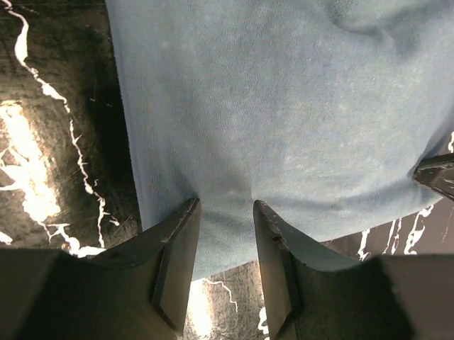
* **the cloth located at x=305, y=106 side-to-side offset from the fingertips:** right 4cm
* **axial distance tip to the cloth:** 4cm
